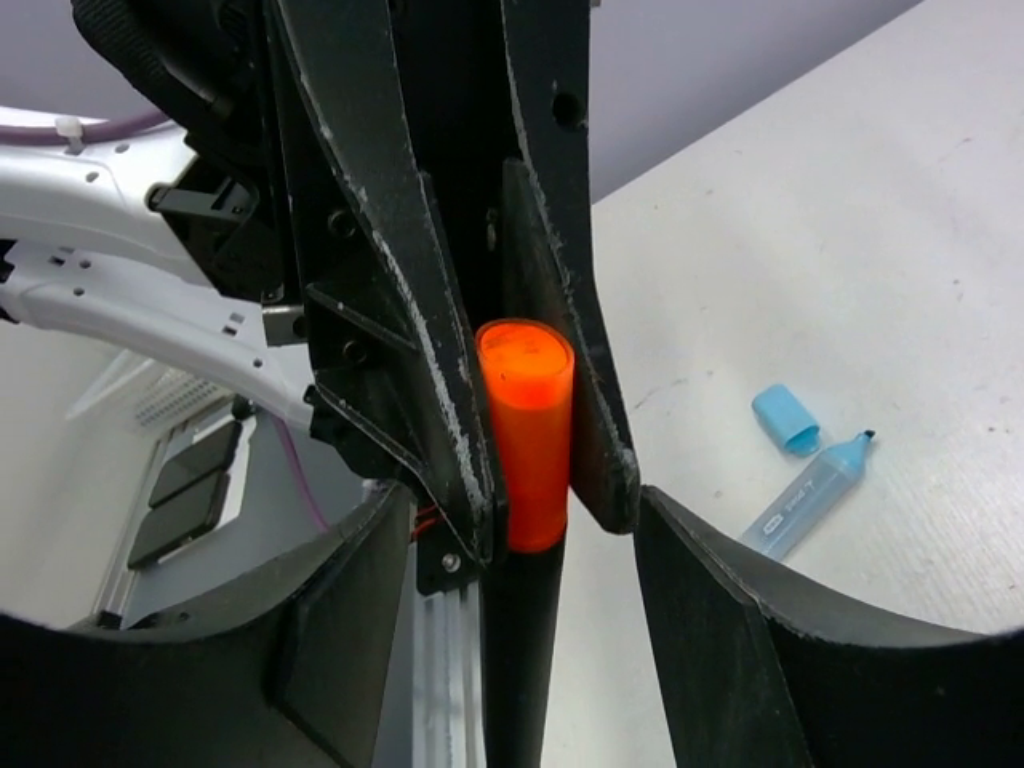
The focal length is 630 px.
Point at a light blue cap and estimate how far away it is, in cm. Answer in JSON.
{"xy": [784, 416], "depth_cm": 36.9}
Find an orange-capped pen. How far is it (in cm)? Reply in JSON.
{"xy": [528, 360], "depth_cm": 9.8}
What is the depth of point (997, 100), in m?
0.42
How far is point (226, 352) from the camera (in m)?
0.39
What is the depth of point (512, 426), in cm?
9.6
